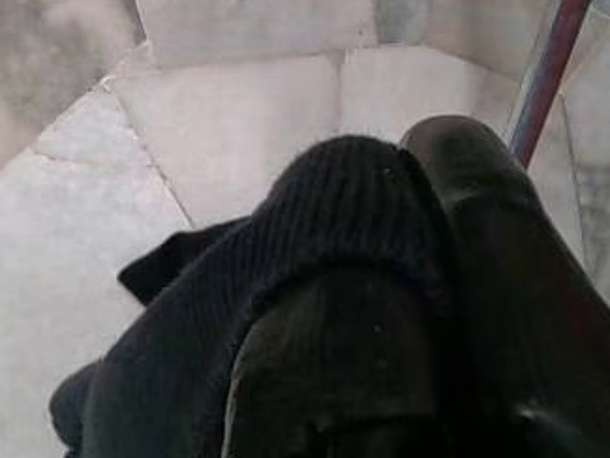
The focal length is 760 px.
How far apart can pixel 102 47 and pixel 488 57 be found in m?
0.395

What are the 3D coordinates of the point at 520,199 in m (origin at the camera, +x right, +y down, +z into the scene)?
(0.021, -0.003, 0.076)

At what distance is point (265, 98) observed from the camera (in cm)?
74.9

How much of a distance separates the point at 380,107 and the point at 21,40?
0.365m

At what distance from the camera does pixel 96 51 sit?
2.456 feet

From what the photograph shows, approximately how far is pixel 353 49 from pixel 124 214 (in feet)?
0.932

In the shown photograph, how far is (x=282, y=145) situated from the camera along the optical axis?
2.415 ft

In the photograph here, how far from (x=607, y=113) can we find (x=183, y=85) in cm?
43.7

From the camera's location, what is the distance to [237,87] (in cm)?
75.0

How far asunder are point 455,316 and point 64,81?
28.86 inches

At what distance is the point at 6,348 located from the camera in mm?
666

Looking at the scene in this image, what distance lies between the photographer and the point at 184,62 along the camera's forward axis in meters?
0.753

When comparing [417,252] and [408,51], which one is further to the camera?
[408,51]

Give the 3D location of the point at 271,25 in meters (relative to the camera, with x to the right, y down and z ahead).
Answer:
(-0.035, -0.209, 0.772)

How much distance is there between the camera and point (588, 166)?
0.775 m

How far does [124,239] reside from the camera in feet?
2.296

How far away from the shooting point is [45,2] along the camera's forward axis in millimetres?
759

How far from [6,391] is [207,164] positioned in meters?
0.272

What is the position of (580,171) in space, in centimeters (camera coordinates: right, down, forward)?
(27.8, -5.8, 77.2)

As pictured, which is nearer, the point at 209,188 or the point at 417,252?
the point at 417,252
